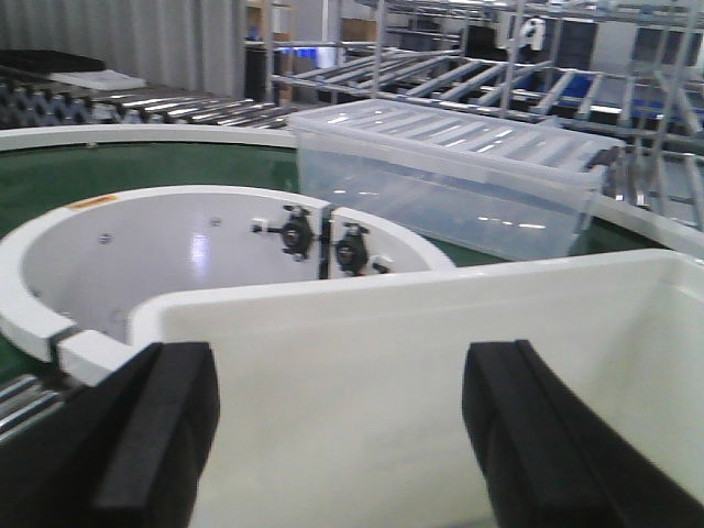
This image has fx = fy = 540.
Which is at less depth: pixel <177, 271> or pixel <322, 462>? pixel <322, 462>
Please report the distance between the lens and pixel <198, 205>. roughly 104.9cm
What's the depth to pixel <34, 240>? roughly 79.2cm
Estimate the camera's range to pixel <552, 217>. roughly 87.6cm
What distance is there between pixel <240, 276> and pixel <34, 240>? roughly 39.3cm
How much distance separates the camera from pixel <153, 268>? roughly 102.7cm
